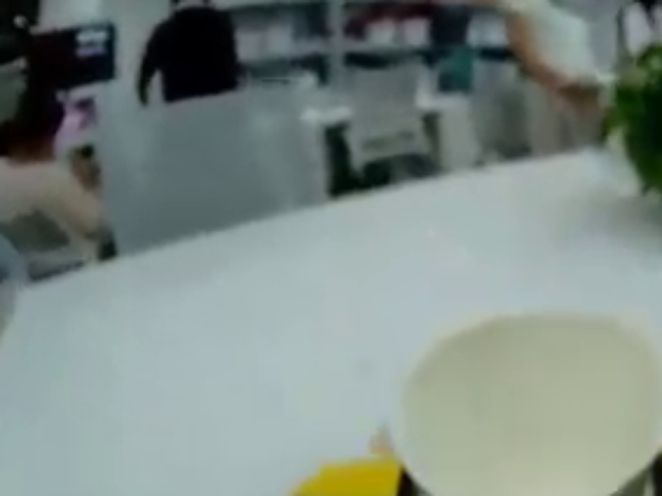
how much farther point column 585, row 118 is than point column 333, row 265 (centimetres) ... 56.6
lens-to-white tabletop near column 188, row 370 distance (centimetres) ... 52.1
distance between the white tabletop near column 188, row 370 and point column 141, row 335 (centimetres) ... 13.0
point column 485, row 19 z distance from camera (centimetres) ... 518.5
